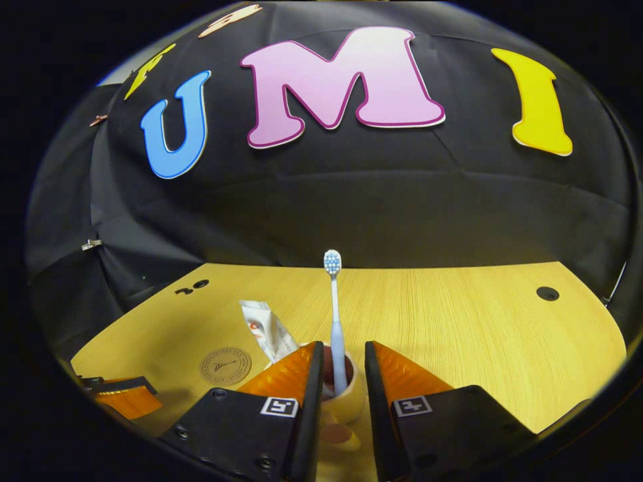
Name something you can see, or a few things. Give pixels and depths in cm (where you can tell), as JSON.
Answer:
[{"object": "cup", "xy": [348, 395]}, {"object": "coaster", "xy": [225, 365], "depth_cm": 25.1}, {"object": "toothbrush", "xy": [334, 314]}, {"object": "toothpaste", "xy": [267, 328]}]

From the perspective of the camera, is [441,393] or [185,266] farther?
[185,266]

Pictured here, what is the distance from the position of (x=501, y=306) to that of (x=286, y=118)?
0.522m

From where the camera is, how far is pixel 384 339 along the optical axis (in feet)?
0.859

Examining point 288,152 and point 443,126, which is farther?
point 288,152

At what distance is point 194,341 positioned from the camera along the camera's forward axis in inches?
12.17

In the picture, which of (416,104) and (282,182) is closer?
(416,104)

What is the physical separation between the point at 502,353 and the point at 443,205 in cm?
29.1

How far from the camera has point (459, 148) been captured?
27.5cm

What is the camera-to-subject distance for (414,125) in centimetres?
28.2

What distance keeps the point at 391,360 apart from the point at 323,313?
25.6 cm

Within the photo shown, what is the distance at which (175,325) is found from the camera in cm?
36.4

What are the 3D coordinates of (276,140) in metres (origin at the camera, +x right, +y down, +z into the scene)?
(-0.089, -0.213, 0.361)

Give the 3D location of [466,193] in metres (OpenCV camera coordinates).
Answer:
(0.250, -0.097, 0.307)

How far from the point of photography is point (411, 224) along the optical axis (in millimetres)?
373

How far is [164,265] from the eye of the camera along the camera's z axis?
0.663 m

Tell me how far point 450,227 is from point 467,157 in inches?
6.00

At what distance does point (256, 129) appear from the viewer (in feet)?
1.171
